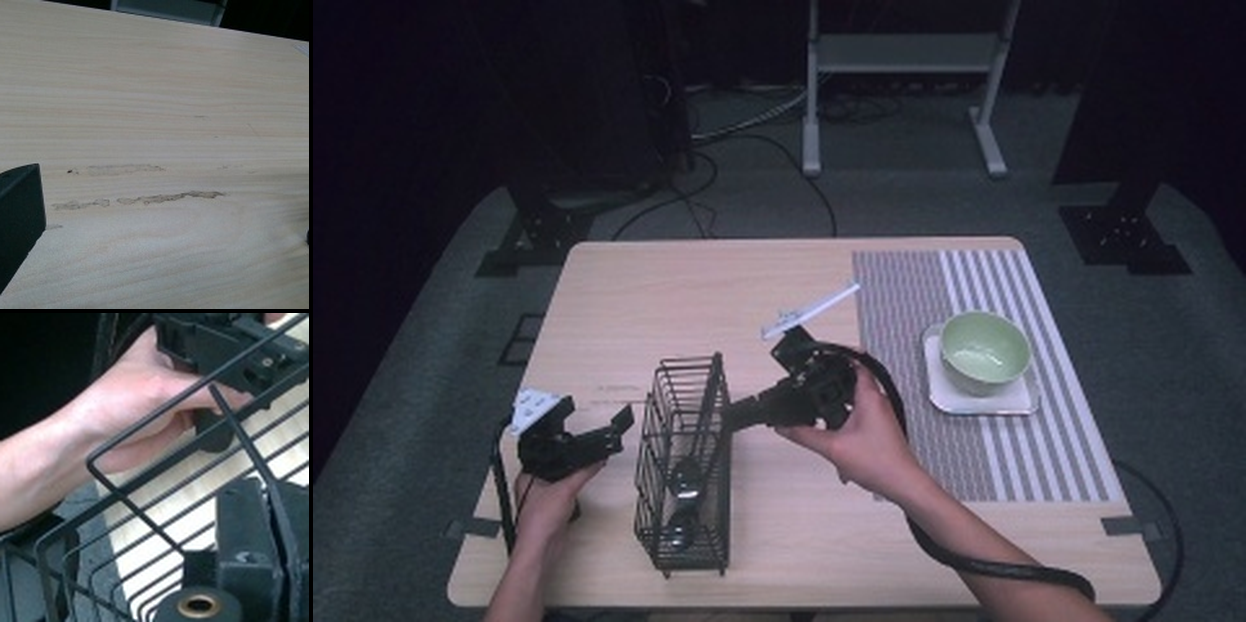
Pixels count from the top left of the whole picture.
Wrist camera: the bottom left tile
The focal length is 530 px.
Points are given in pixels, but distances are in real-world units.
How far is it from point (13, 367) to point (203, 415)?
0.907m

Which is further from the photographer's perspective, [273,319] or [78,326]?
[78,326]

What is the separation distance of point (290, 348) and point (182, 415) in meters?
0.093

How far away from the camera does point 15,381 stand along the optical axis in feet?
3.875

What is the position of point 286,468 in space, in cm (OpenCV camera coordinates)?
(8.7, 0.1, 33.8)

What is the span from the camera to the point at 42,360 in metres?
1.151

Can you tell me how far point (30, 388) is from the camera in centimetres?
120.2

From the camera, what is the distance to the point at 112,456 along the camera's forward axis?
33.4cm

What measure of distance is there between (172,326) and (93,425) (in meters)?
0.075

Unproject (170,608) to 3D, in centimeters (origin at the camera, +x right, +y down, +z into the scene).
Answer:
(0.2, 1.9, 6.9)

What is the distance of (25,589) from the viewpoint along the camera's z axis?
34.4 cm

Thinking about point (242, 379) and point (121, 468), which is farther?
point (121, 468)

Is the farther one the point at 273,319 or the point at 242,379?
the point at 273,319

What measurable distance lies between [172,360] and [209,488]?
97 millimetres

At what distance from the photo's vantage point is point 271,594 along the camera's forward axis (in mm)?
76

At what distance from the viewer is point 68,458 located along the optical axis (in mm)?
331

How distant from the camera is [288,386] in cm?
20.4
